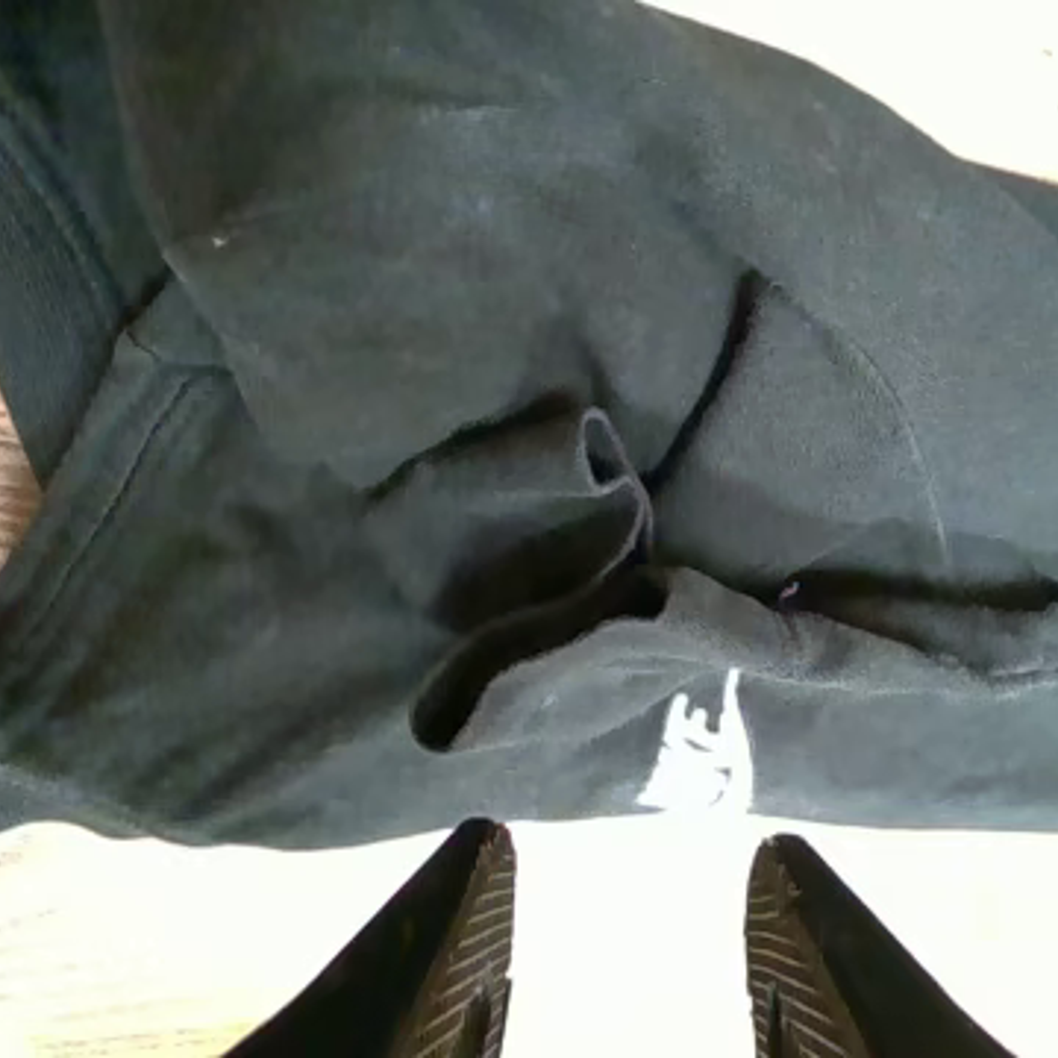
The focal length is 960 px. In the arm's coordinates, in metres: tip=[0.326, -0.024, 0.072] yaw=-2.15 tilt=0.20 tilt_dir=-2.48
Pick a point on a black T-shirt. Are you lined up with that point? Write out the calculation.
Black T-shirt: pixel (665, 454)
Spot straight below the gripper: (548, 507)
Gap right in the image ≈ 0.020 m
Gap up in the image ≈ 0.006 m
Image right, in the arm's axes = (cos(yaw), sin(yaw)) = (cos(-2.15), sin(-2.15)) = (-0.547, -0.837)
Image up, in the arm's axes = (-sin(yaw), cos(yaw)) = (0.837, -0.547)
Move = gap right · image right + gap up · image up = 0.020 · (-0.547, -0.837) + 0.006 · (0.837, -0.547) = (-0.006, -0.020) m
Goal = tip + move = (0.326, -0.024) + (-0.006, -0.020) = (0.320, -0.044) m
Distance to move = √((-0.006)² + (-0.020)²) = 0.021 m
Lined up (within 0.02 m)? 0.021 ≥ 0.02, so no
